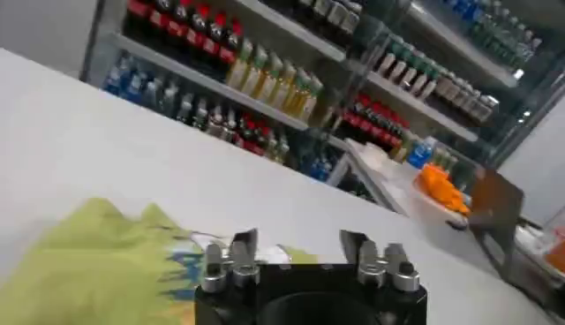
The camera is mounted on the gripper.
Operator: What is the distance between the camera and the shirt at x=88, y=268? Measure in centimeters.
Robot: The shirt at x=88, y=268 sits about 24.5 cm away.
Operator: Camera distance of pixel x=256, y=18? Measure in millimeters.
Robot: About 1423 mm.
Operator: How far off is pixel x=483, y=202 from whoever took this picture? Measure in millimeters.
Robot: That's 970 mm.
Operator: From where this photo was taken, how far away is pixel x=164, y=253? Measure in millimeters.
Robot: 304 mm or so.
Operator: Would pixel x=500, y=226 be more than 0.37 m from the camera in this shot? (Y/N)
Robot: Y.
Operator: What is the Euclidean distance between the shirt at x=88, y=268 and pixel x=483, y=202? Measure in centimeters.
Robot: I'd say 110.8 cm.
